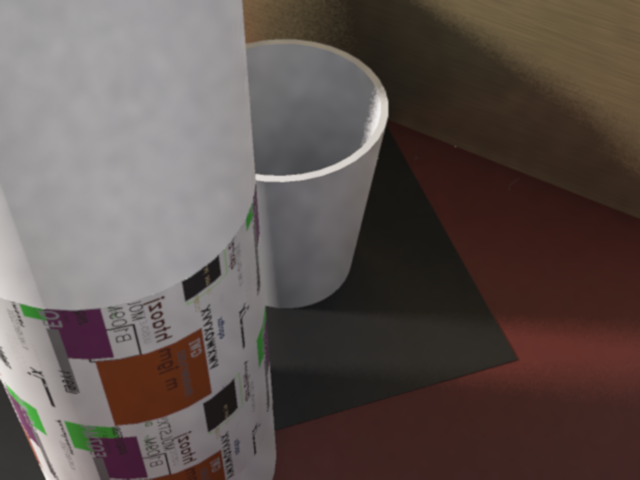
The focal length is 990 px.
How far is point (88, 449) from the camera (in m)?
0.300
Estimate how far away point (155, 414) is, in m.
0.288
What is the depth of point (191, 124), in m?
0.220
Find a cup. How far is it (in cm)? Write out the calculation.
Pixel: (307, 134)
Opposite edges: (314, 42), (332, 292)
Size in pixels = √((332 - 314)² + (292 - 42)²) = 251 px
Actual size ≈ 11.0 cm
Distance from the camera = focal length · actual size / size in pixels = 990 · 11.0 / 251 = 43.4 cm
